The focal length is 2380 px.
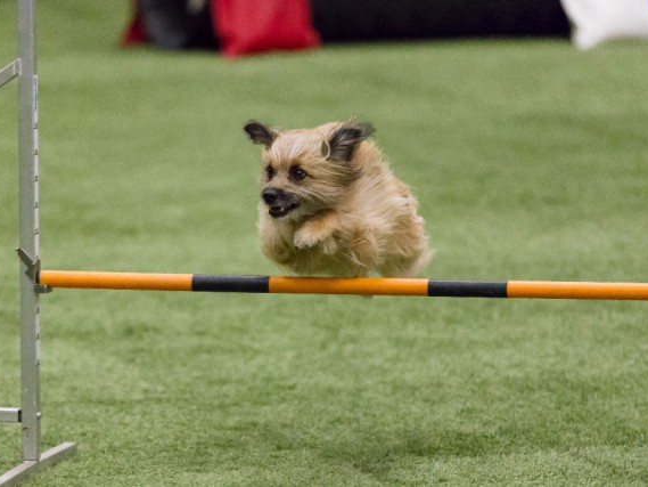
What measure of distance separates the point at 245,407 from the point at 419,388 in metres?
0.81

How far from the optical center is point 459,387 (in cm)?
990

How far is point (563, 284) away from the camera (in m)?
7.11

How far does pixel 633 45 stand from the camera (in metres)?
24.0

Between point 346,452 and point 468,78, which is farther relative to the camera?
point 468,78

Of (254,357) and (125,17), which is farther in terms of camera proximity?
(125,17)

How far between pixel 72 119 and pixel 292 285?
1340cm

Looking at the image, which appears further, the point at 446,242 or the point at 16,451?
the point at 446,242

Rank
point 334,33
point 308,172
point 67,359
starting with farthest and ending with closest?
point 334,33 > point 67,359 > point 308,172

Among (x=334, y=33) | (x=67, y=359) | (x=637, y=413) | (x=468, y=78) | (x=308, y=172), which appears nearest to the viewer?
(x=308, y=172)

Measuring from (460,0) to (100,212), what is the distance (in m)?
10.2

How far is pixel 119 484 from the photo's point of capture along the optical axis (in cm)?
779

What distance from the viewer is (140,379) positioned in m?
10.3

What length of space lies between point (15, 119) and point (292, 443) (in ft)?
39.5

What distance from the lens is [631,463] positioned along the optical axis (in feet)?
26.0

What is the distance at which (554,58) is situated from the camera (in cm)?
2337

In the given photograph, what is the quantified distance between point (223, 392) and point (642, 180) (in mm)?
7589

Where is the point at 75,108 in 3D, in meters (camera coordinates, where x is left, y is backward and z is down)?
(2.20, -21.01, -1.19)

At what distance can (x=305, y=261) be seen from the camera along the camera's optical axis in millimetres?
7722

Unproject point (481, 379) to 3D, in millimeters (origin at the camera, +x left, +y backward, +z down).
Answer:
(-666, -10073, 574)

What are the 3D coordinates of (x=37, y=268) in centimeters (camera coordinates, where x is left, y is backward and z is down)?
(94, -781, 8)

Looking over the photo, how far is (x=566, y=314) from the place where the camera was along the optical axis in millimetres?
12091

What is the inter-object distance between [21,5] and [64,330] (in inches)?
172
